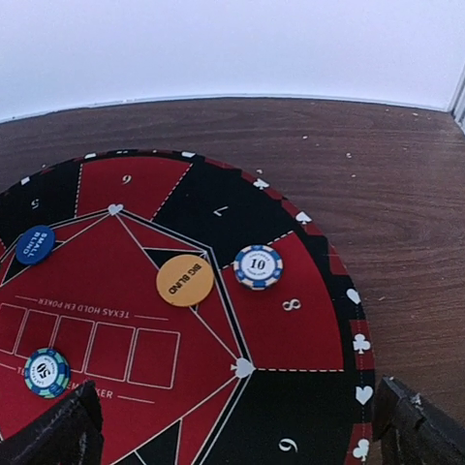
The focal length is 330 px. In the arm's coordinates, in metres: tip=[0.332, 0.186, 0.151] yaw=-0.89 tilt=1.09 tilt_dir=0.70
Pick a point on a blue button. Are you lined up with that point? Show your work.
Blue button: at (34, 246)
Spot straight below the gripper: (247, 432)
Error right in the picture ~ -0.213 m
Error up in the picture ~ 0.158 m
Picture right, in the arm's axes = (cos(yaw), sin(yaw)) = (cos(-0.89), sin(-0.89)) = (0.629, -0.777)
Picture up, in the arm's axes = (-sin(yaw), cos(yaw)) = (0.777, 0.629)
Move = error right * picture right + error up * picture up = -0.213 * (0.629, -0.777) + 0.158 * (0.777, 0.629) = (-0.011, 0.265) m
Goal = tip + move = (0.332, 0.186) + (-0.011, 0.265) = (0.321, 0.451) m
Length of the move = sqrt((-0.011)**2 + 0.265**2) = 0.265 m
Lined up (within 0.02 m)? 0.265 >= 0.02, so no
